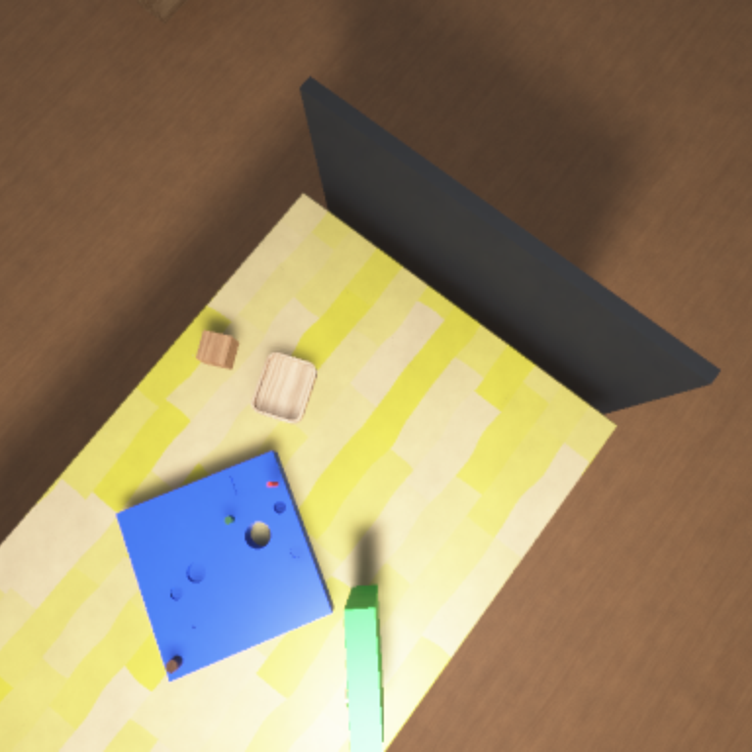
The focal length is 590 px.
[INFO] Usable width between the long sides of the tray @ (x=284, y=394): 65 millimetres
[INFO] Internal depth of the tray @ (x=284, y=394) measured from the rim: 14 millimetres
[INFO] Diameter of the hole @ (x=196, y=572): 25 millimetres
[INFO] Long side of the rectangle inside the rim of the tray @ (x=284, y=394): 80 millimetres
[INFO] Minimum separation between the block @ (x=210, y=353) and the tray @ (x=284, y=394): 45 millimetres
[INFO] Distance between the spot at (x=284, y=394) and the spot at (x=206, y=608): 289 millimetres
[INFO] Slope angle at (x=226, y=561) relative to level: 0 degrees
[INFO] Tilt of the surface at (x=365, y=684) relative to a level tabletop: 0 degrees
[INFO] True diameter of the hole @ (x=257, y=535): 34 millimetres
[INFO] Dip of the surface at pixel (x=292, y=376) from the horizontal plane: 0 degrees
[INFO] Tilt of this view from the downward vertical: 10 degrees
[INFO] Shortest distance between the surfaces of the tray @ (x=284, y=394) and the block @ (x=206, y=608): 42 millimetres
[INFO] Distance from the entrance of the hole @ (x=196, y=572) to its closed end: 9 millimetres
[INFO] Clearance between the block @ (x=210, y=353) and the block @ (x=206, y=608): 130 millimetres
